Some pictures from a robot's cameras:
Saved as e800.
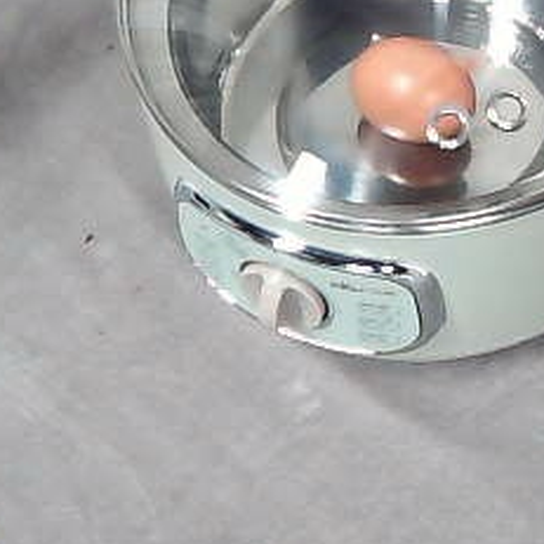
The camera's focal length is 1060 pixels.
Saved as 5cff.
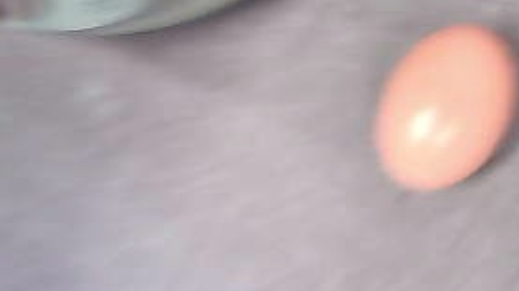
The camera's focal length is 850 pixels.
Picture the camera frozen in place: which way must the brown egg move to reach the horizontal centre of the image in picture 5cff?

left

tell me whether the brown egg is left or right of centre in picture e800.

right

